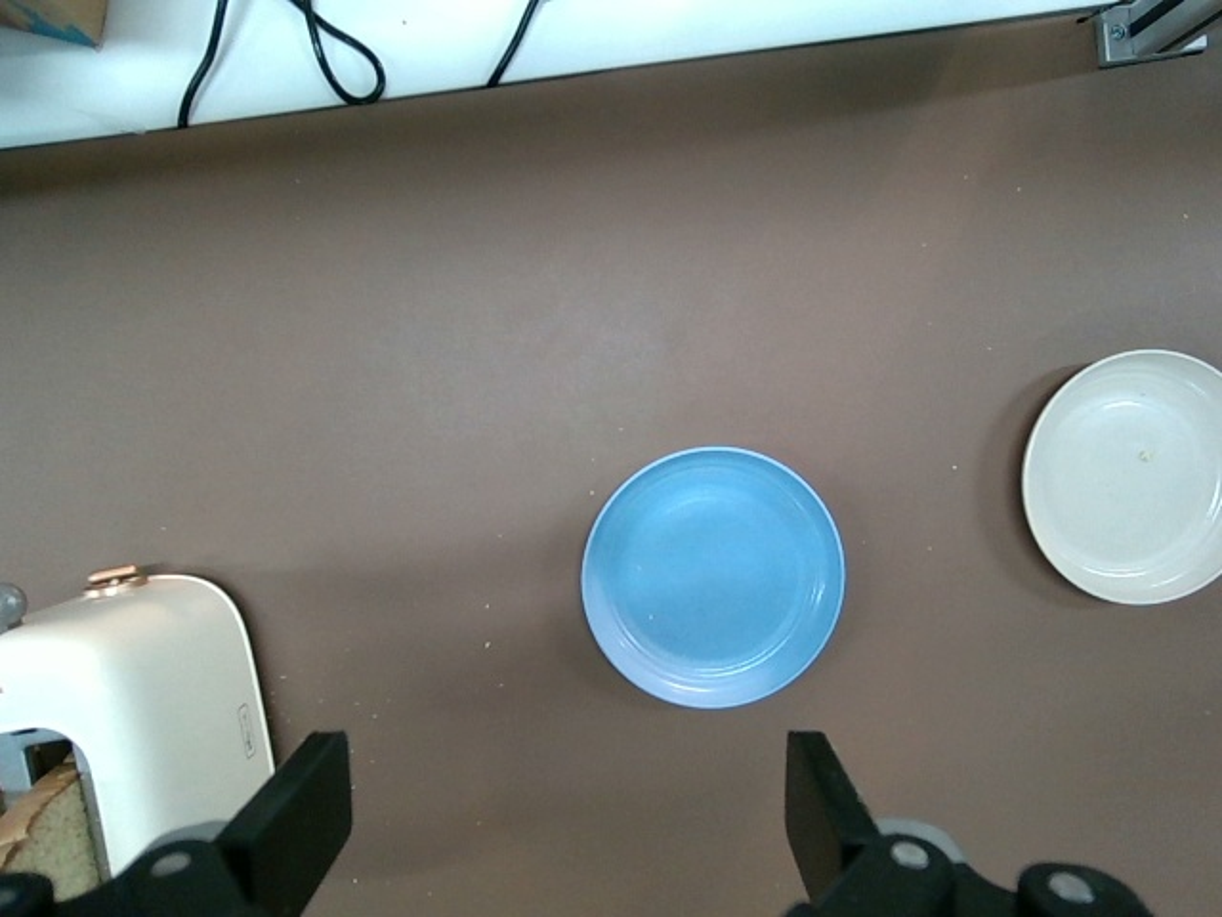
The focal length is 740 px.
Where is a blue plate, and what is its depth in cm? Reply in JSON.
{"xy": [715, 554], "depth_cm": 56.9}
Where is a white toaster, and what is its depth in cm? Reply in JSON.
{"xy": [134, 669], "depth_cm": 42.1}
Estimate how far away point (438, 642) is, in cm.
56.9
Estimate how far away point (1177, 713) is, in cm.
60.2
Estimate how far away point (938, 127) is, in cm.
56.8
